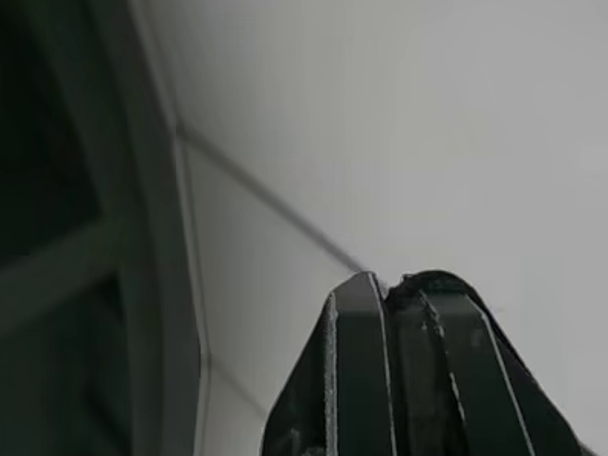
true distance the surface at (353,415) to the surface at (429,280)	3.0 centimetres
depth to the surface at (353,415)	6.5 centimetres
closest to lens, the surface at (380,416) or the surface at (429,280)	the surface at (380,416)
closest to lens, the surface at (457,435) or the surface at (336,291)	the surface at (457,435)
the surface at (333,381) depth (from camera)	6.9 centimetres
the surface at (333,381) / the surface at (457,435) distance	1.5 centimetres
the surface at (299,441) z-depth	6.5 centimetres
